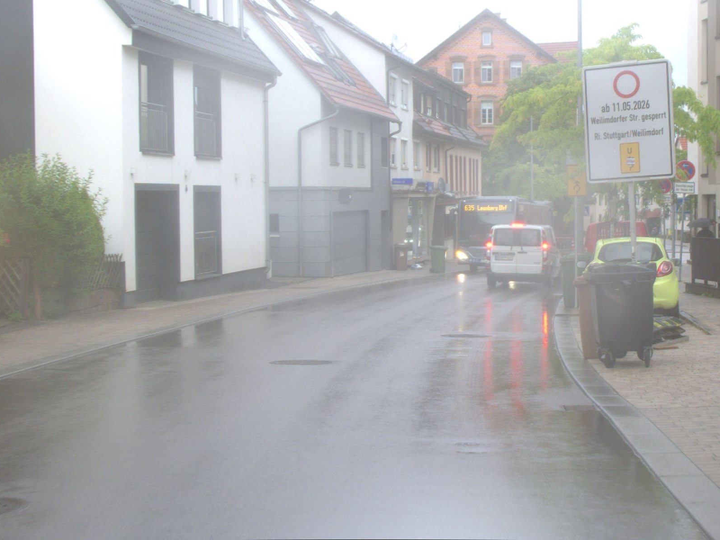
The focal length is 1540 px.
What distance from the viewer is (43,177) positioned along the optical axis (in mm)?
27817

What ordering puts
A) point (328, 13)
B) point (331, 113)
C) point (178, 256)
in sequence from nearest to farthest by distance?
point (178, 256) < point (331, 113) < point (328, 13)

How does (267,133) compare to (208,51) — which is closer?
(208,51)

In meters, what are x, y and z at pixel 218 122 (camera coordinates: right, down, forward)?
(-3.48, -3.59, 37.74)

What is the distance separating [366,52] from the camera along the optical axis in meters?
62.2

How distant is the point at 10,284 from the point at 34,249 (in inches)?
31.3

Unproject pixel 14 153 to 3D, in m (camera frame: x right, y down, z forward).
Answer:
(-7.17, -2.40, 32.03)

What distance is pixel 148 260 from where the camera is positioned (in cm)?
3215

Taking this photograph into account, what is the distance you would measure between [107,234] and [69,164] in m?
3.76

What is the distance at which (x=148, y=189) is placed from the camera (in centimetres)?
3214

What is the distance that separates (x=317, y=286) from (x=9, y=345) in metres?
22.2

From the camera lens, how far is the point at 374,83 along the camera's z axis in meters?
59.7

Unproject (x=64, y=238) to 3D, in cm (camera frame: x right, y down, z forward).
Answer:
(-522, -55, 2725)

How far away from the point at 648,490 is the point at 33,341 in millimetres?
9285

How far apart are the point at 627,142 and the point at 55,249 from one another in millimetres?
11002

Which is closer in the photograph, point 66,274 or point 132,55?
point 66,274

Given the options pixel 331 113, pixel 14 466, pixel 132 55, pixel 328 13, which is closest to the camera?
pixel 14 466

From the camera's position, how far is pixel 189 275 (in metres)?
35.2

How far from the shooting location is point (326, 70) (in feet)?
166

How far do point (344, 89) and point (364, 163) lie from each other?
4.86m

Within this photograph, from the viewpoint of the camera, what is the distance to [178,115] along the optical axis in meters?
34.6

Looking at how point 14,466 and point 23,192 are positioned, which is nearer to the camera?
point 14,466

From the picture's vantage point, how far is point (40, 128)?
31.9 meters
